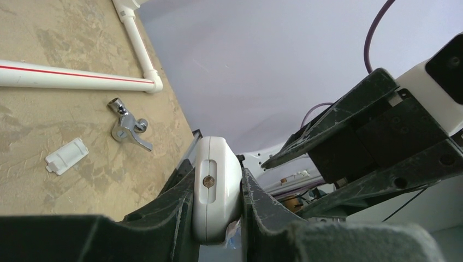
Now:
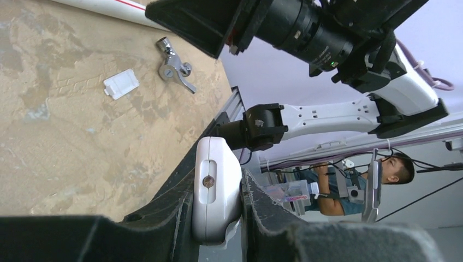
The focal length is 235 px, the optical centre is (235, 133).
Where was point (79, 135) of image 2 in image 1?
hidden
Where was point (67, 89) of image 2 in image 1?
out of view
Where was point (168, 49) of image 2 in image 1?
[121, 109]
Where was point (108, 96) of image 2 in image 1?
[51, 172]
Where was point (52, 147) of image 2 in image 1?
out of view
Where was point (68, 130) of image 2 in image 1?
out of view
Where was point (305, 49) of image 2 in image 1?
moved
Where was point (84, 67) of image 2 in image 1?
[21, 147]
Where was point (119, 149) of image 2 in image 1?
hidden
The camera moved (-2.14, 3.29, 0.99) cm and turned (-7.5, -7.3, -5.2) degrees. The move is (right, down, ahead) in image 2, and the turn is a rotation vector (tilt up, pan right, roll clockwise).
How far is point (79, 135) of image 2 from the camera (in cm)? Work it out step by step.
Match in image 1: hidden, so can't triangulate
Depth by eye ≈ 22.0 cm
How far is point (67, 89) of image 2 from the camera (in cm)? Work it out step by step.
Match in image 1: out of view, so can't triangulate
Depth by eye ≈ 21.8 cm
